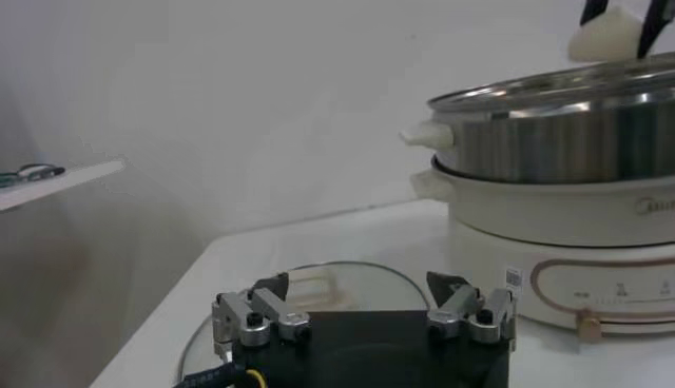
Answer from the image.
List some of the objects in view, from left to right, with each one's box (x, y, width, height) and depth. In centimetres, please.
- white shelf: [0, 160, 124, 51], 43.2 cm
- white electric cooker: [402, 54, 273, 287], 27.0 cm

